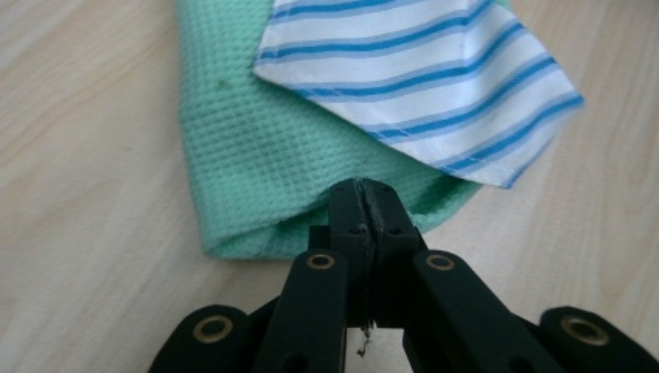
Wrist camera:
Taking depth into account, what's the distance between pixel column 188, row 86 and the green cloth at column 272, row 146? about 1.3 in
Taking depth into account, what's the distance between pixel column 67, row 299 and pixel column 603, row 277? about 7.1 in
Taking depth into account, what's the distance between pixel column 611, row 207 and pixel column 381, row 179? about 4.1 in
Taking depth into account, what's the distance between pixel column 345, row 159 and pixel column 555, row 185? about 3.7 in
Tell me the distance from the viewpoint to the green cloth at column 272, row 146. about 4.1 in
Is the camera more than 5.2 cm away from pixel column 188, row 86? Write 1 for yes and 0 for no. 1
